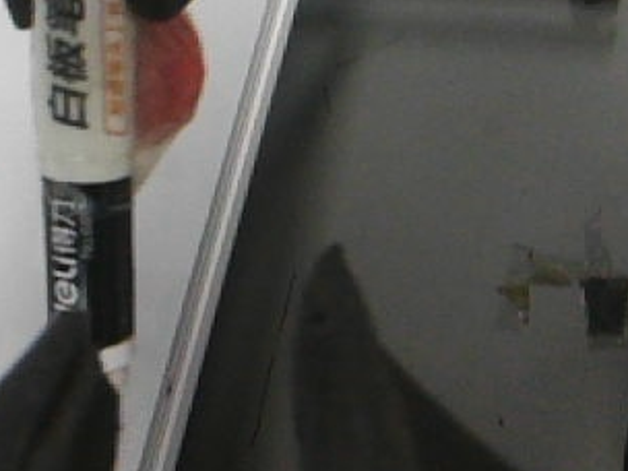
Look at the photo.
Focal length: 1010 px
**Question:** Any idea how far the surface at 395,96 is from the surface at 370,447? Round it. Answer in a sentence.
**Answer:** The real-world distance between the surface at 395,96 and the surface at 370,447 is approximately 120 cm.

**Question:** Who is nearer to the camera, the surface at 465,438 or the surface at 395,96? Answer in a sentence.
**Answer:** Checking the surface at 465,438 against the surface at 395,96, the one with less depth is the surface at 465,438.

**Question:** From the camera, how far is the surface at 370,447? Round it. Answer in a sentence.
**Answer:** In this image, the depth of the surface at 370,447 is roughly 9 cm.

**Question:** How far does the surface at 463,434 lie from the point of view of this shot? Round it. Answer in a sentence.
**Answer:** From the viewpoint of this photo, the surface at 463,434 is 10 cm away.

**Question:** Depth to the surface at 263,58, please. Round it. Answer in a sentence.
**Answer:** The camera is separated from the surface at 263,58 by 50 cm.

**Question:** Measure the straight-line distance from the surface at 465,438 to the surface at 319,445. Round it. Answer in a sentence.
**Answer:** Taking depth into account, the surface at 465,438 and the surface at 319,445 are 2 cm apart.

